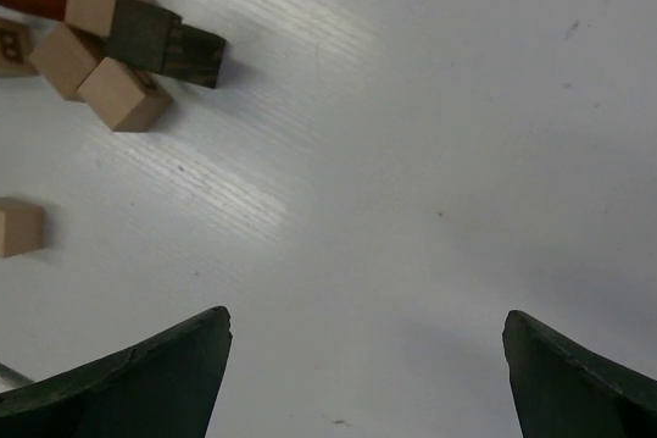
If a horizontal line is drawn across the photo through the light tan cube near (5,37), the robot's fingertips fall below it.
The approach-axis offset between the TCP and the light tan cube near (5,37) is 18.8 cm.
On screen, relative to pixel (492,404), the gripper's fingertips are higher.
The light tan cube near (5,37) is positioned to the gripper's left.
